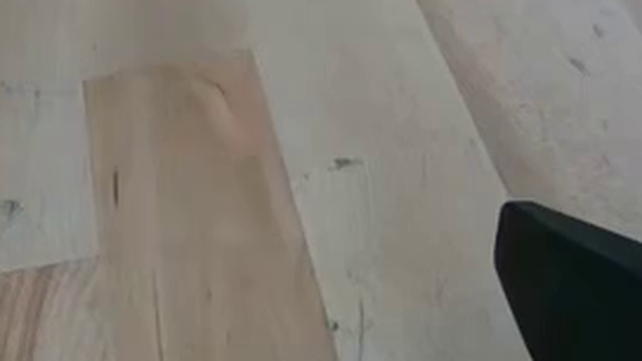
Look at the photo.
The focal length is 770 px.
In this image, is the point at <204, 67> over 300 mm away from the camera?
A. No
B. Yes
A
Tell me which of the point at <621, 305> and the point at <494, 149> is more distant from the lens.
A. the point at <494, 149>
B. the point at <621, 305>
A
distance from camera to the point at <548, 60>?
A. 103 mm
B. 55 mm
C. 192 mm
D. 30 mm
C
